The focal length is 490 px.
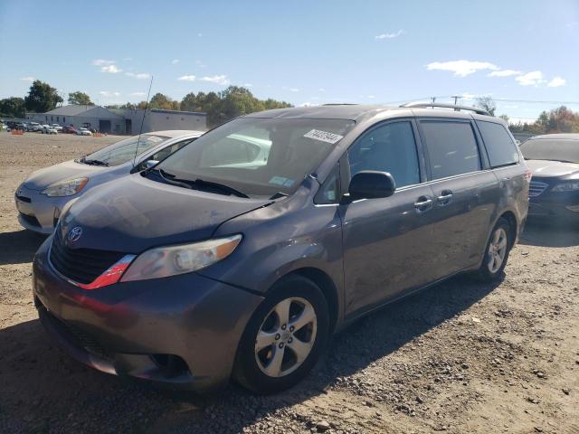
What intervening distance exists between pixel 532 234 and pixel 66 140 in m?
41.2

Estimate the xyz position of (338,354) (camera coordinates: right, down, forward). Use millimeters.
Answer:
(356, 995, 3520)

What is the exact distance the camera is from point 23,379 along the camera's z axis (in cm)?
297

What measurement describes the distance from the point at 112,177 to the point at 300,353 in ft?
13.0

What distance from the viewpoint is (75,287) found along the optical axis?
8.63 ft

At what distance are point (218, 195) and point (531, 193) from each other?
6720mm

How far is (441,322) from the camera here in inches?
166

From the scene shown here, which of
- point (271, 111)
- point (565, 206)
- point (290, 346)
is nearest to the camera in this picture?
point (290, 346)

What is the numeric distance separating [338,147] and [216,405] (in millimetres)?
1827

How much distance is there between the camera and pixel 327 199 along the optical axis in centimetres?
318

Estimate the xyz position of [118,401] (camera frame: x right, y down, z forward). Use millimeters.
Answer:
(-968, 1050, 2770)

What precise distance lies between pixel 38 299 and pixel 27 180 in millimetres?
3706

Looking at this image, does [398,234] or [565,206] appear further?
[565,206]

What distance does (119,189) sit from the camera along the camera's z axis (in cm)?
342

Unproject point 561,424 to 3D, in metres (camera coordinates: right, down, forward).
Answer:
(1.59, 1.21, 2.85)

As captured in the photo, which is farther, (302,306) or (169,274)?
(302,306)

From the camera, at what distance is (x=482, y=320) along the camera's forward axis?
4305 mm

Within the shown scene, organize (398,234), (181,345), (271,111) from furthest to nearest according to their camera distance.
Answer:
(271,111)
(398,234)
(181,345)

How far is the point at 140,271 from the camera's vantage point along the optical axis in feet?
8.29

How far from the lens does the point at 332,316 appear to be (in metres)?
3.24

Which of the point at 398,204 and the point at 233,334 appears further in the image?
the point at 398,204

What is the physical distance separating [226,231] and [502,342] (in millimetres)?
2546

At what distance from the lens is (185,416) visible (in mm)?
2682
